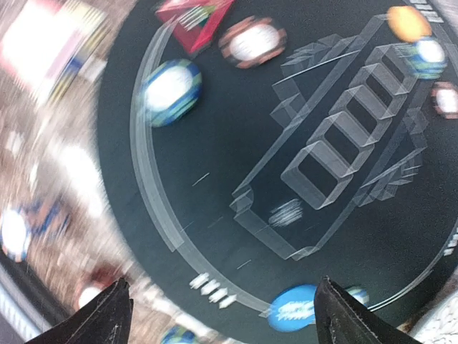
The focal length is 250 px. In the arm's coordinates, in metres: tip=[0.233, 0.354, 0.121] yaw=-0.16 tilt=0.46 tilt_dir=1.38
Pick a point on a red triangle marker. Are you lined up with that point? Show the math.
Red triangle marker: at (199, 17)
Where the gripper would land: (221, 236)
Offset right in the picture ≈ -0.020 m
Offset up in the picture ≈ 0.191 m
Picture right, in the arm's axes = (cos(yaw), sin(yaw)) = (cos(-0.16), sin(-0.16)) = (0.987, -0.159)
Picture up, in the arm's axes = (-sin(yaw), cos(yaw)) = (0.159, 0.987)
Move = offset right × picture right + offset up × picture up = -0.020 × (0.987, -0.159) + 0.191 × (0.159, 0.987) = (0.011, 0.192) m
New position = tip + move = (0.233, 0.354) + (0.011, 0.192) = (0.244, 0.546) m
Length of the move = √(0.011² + 0.192²) = 0.192 m
Lined up (within 0.02 m)? 0.192 ≥ 0.02, so no
